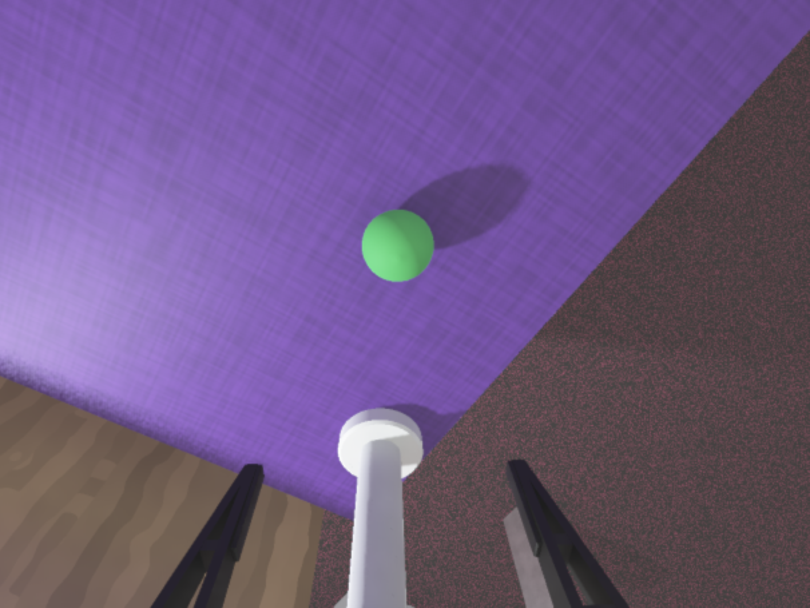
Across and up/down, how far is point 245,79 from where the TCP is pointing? 3.9 inches to the left, then 4.2 inches up.
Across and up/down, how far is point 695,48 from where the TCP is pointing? 8.8 inches to the right, then 5.0 inches up.
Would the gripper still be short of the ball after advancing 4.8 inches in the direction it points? Yep.
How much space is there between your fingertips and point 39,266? 16.0 inches.
